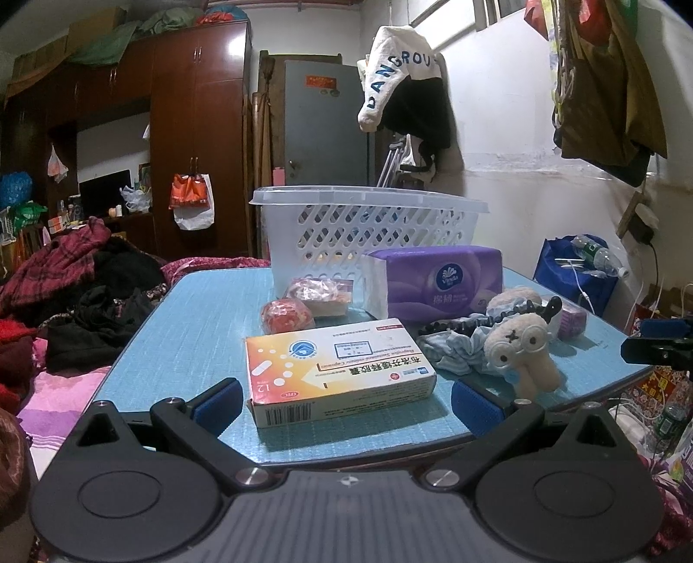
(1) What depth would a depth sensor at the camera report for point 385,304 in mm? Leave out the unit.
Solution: 274
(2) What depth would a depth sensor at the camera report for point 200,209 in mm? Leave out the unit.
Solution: 2123
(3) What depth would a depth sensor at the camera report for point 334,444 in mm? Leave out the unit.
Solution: 174
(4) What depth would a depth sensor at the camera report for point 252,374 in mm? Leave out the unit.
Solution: 191
